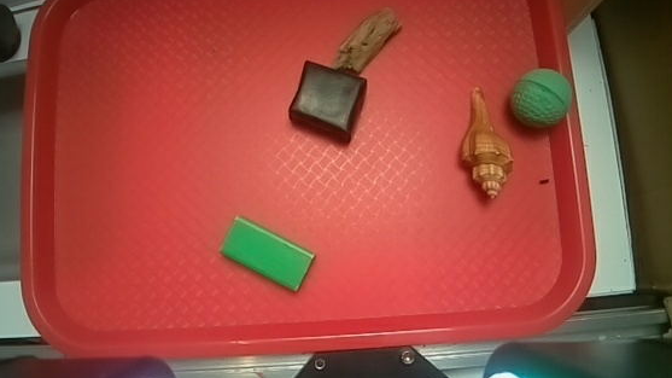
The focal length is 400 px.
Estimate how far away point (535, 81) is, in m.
0.267
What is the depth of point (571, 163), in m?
0.277
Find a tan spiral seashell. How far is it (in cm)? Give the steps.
Location: (485, 144)
Endpoints: (461, 155), (498, 136)
Size in the image = √((498 - 461)² + (155 - 136)²) = 42 px
Actual size ≈ 2.8 cm
Distance = focal length · actual size / size in the image = 400 · 2.8 / 42 = 26.7 cm
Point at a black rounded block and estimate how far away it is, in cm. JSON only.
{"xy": [326, 99], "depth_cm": 28.1}
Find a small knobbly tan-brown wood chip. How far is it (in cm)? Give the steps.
Location: (367, 38)
Endpoints: (342, 67), (392, 13)
Size in the image = √((392 - 342)² + (67 - 13)²) = 74 px
Actual size ≈ 5.6 cm
Distance = focal length · actual size / size in the image = 400 · 5.6 / 74 = 30.3 cm
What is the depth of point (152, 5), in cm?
31.0
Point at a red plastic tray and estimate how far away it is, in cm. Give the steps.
Location: (76, 302)
Endpoints: (21, 167), (577, 130)
Size in the image = √((577 - 21)² + (167 - 130)²) = 557 px
Actual size ≈ 41.1 cm
Distance = focal length · actual size / size in the image = 400 · 41.1 / 557 = 29.5 cm
